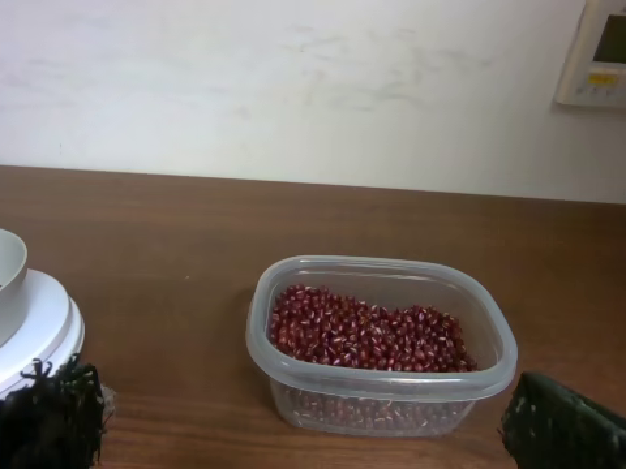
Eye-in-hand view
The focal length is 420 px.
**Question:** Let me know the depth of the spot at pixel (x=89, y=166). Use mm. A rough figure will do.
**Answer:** 622

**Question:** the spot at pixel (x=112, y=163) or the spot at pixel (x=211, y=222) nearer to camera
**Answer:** spot at pixel (x=211, y=222)

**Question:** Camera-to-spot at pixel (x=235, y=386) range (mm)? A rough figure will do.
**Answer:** 304

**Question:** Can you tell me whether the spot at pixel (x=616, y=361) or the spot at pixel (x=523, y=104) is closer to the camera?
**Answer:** spot at pixel (x=616, y=361)

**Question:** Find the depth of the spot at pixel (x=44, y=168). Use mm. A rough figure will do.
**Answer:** 616

